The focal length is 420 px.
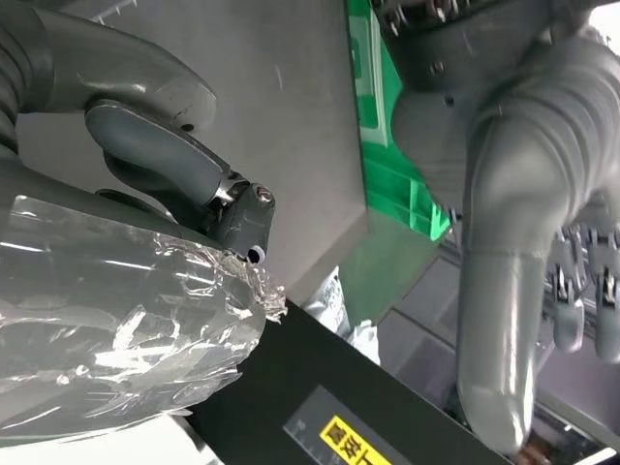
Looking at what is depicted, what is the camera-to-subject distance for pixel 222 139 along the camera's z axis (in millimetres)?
301

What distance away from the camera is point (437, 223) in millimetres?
470

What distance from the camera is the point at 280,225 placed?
394mm

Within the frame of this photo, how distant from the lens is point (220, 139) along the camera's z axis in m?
0.299

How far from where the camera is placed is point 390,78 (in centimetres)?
35.8

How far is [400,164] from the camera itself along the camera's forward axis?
423 mm
